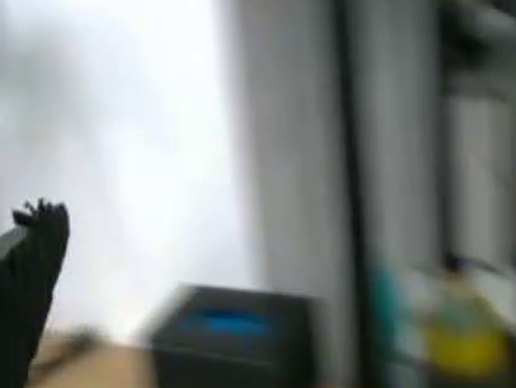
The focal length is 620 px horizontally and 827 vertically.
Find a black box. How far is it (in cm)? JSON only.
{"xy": [231, 351], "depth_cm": 73.8}
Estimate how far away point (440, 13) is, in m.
1.258
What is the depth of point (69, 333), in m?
1.046
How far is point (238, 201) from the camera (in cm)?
81.2
